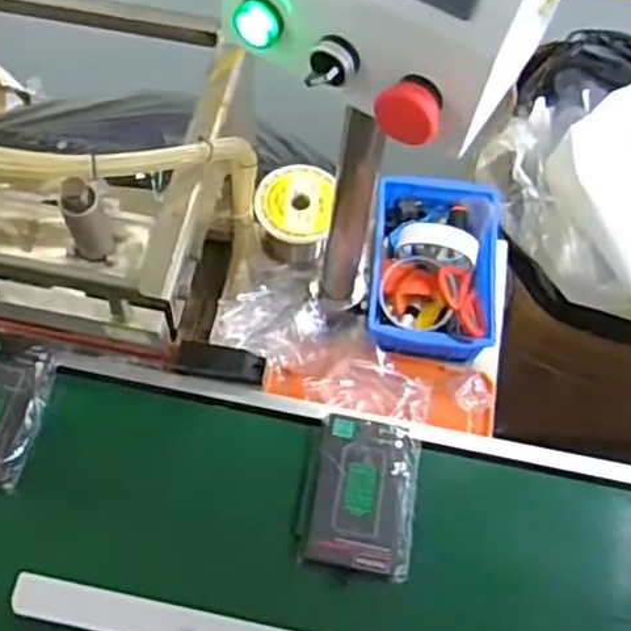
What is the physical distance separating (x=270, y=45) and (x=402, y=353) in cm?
43.5

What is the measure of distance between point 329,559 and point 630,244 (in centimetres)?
63.2

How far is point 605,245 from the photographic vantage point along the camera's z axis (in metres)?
1.05

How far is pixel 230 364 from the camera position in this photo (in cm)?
72.0

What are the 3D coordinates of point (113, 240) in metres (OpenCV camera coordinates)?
(-0.154, -0.057, 0.563)

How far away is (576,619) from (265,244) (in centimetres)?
48.9

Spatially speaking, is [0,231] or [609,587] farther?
[609,587]

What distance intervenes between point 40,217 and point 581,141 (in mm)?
774

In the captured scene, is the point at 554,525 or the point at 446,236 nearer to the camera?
the point at 554,525

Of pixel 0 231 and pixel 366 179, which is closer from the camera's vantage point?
pixel 0 231

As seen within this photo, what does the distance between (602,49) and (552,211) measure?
337mm

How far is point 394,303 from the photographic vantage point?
2.687 ft

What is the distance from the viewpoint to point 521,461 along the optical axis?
2.384 feet

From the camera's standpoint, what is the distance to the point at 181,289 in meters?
0.57

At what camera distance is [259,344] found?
810mm

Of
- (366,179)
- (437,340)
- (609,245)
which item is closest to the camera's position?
(366,179)

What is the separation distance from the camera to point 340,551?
0.65 meters

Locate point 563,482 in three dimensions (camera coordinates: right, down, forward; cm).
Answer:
(22.8, 15.4, 71.5)

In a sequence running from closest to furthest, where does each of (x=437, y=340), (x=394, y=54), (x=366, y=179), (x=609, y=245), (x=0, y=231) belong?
(x=394, y=54), (x=0, y=231), (x=366, y=179), (x=437, y=340), (x=609, y=245)

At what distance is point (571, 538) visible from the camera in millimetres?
695

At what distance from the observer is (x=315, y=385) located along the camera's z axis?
2.673 ft

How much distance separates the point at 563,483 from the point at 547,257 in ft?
1.41

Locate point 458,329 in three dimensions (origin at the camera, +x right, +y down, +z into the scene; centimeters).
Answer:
(14.8, 1.5, 79.9)
